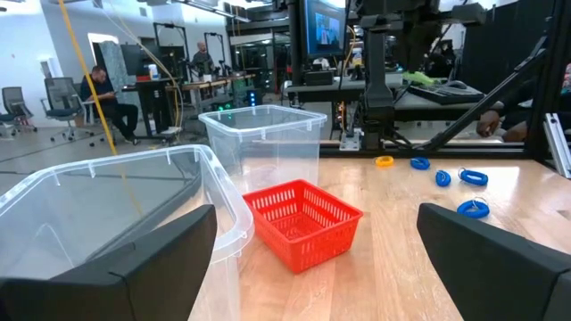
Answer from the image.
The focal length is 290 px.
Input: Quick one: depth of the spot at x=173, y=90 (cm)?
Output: 352.7 cm
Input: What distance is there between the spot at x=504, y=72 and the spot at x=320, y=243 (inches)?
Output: 153.0 in
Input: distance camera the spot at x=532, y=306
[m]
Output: 0.062 m
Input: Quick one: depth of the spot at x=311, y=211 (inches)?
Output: 17.3 in
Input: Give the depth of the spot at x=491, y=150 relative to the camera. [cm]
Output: 67.1 cm
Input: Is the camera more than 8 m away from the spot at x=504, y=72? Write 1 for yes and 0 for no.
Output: 0
